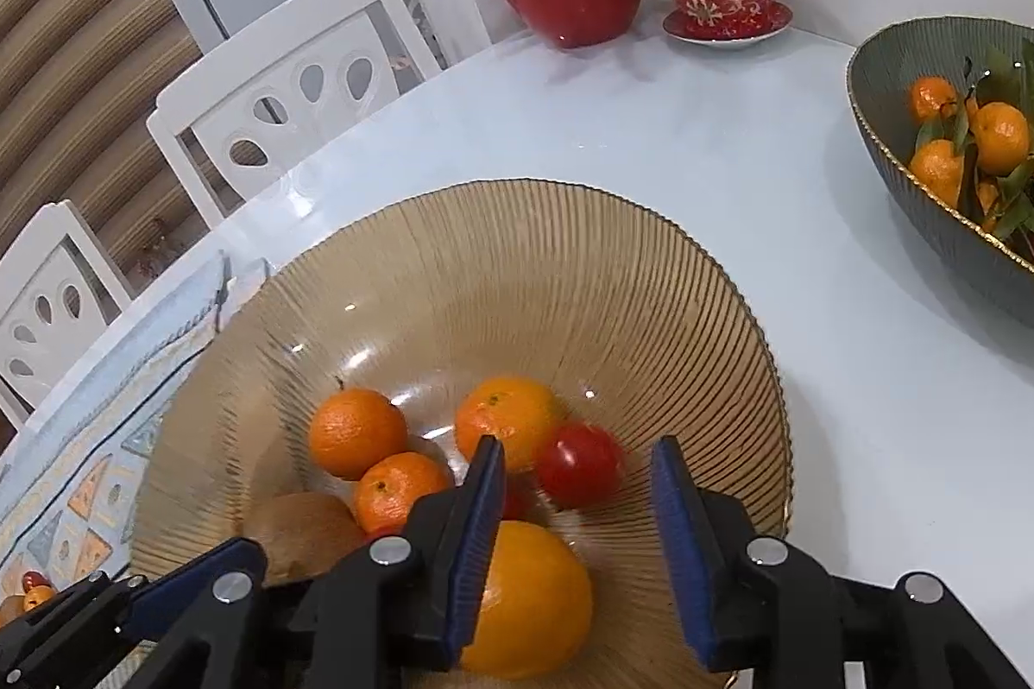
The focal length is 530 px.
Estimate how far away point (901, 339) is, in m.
0.21
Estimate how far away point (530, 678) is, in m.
0.14
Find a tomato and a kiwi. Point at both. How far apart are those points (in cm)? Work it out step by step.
Tomato: pixel (579, 468), depth: about 17.9 cm
Kiwi: pixel (305, 531), depth: about 16.9 cm
Gap in the image plane: about 10.5 cm
Depth gap = 17.9 - 16.9 = 1.0 cm
Straight-line distance = sqrt(gap in the image plane^2 + depth gap^2) = sqrt(10.5^2 + 1.0^2) = 10.5 cm
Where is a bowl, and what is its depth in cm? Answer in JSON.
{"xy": [905, 51], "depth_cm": 24.4}
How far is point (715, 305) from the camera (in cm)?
16.9
